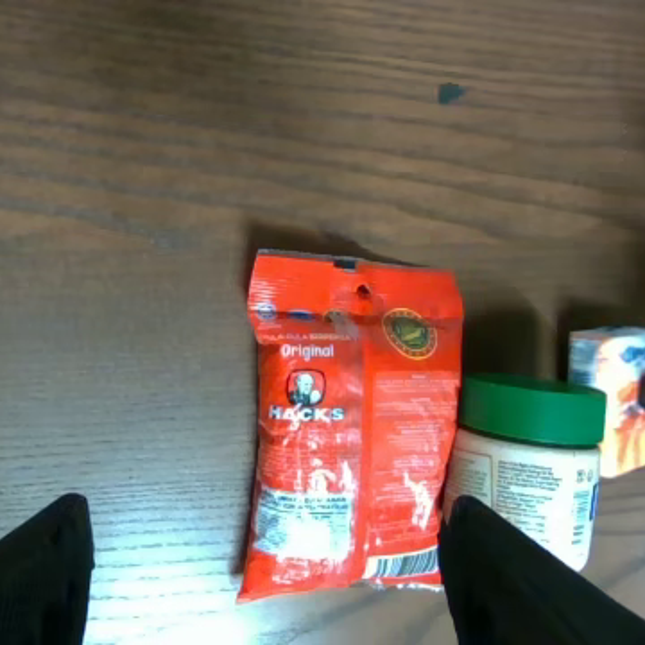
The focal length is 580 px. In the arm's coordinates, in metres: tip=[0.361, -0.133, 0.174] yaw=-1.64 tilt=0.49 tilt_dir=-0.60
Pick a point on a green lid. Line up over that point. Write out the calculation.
Green lid: at (531, 411)
Spot straight below the gripper: (159, 380)
Error right in the image ≈ 0.155 m
Error up in the image ≈ -0.009 m
Image right, in the arm's axes = (cos(yaw), sin(yaw)) = (cos(-1.64), sin(-1.64)) = (-0.069, -0.998)
Image up, in the arm's axes = (-sin(yaw), cos(yaw)) = (0.998, -0.069)
Move = error right × image right + error up × image up = 0.155 × (-0.069, -0.998) + (-0.009) × (0.998, -0.069) = (-0.020, -0.154) m
Target = tip + move = (0.361, -0.133) + (-0.020, -0.154) = (0.341, -0.287) m
Length of the move = √((-0.020)² + (-0.154)²) = 0.155 m
Lined up to begin with (within 0.02 m)? 0.155 ≥ 0.02, so no
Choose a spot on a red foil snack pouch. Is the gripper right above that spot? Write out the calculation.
Red foil snack pouch: at (355, 321)
Spot straight below the gripper: (159, 380)
Error right in the image ≈ 0.085 m
Error up in the image ≈ 0.028 m
Image right, in the arm's axes = (cos(yaw), sin(yaw)) = (cos(-1.64), sin(-1.64)) = (-0.069, -0.998)
Image up, in the arm's axes = (-sin(yaw), cos(yaw)) = (0.998, -0.069)
Move = error right × image right + error up × image up = 0.085 × (-0.069, -0.998) + 0.028 × (0.998, -0.069) = (0.022, -0.087) m
Target = tip + move = (0.361, -0.133) + (0.022, -0.087) = (0.383, -0.220) m
Length of the move = √(0.022² + (-0.087)²) = 0.090 m
Lined up (within 0.02 m)? 0.090 ≥ 0.02, so no
